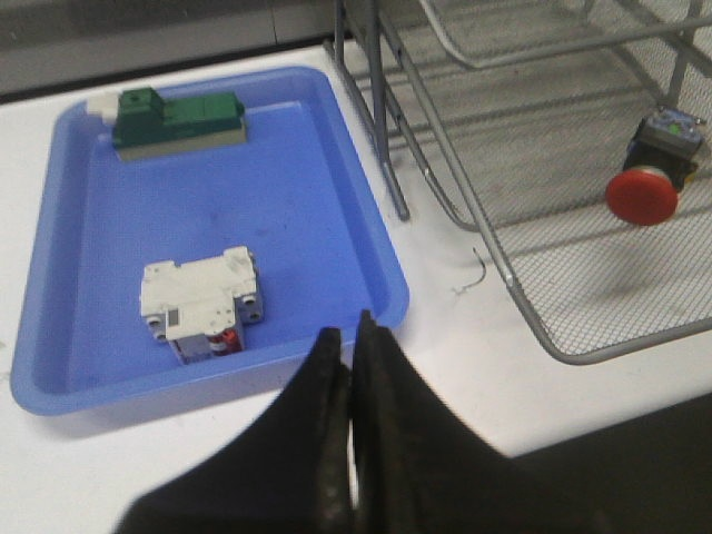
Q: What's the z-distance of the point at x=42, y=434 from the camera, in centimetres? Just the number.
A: 34.7
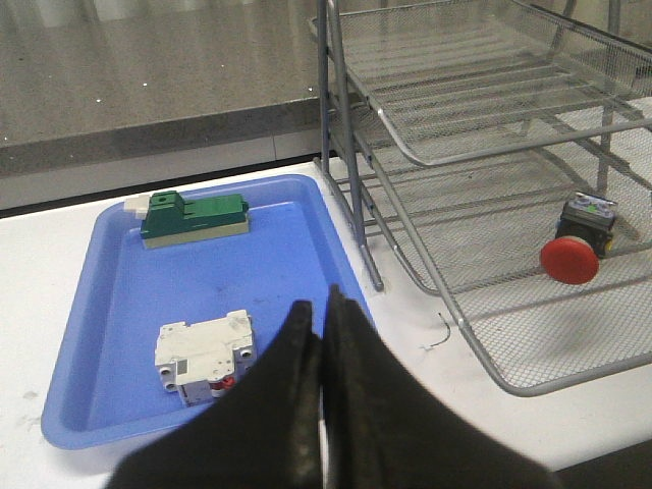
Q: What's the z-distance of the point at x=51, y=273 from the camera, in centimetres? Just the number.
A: 55.2
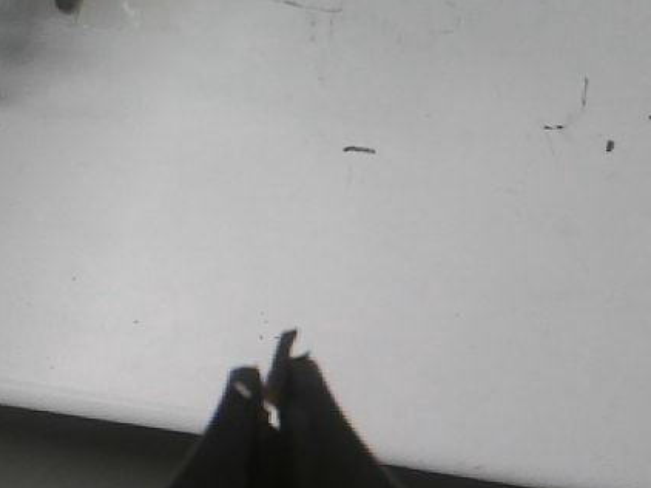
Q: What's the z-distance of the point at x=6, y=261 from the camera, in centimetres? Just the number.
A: 32.5
